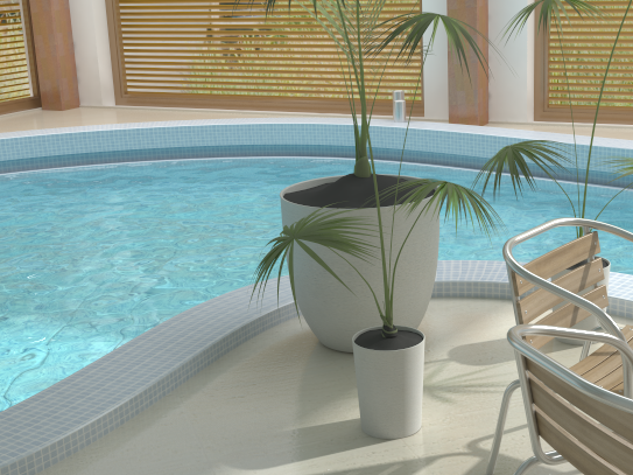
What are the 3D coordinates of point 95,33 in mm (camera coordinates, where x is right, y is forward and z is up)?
(-2477, 11849, 2293)

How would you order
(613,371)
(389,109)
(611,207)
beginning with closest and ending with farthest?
(613,371) < (611,207) < (389,109)

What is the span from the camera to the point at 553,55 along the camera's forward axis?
32.4 ft

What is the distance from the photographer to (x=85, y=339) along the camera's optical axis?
536cm

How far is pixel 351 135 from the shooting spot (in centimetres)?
967

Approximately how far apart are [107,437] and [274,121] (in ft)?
21.7

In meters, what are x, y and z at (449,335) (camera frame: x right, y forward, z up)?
(0.57, 4.40, -0.42)

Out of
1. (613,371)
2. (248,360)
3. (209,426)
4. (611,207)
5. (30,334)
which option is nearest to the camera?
(613,371)

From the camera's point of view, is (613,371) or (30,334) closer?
(613,371)

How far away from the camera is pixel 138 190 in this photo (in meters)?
8.81

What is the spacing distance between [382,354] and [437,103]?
22.9 feet

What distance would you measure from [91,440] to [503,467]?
4.58 feet

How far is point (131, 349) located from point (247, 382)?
52cm

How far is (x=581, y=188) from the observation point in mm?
8134

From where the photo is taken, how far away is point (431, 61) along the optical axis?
9996mm

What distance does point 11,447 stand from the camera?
341 cm

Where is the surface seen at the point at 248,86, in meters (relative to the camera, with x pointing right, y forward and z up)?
(-1.11, 17.35, 2.50)

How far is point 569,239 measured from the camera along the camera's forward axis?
6698mm

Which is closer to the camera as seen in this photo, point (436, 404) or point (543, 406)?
point (543, 406)

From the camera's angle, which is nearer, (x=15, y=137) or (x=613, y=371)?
(x=613, y=371)

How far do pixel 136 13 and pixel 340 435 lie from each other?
9383 mm

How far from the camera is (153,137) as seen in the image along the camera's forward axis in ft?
32.8

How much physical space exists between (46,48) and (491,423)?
9.46 meters
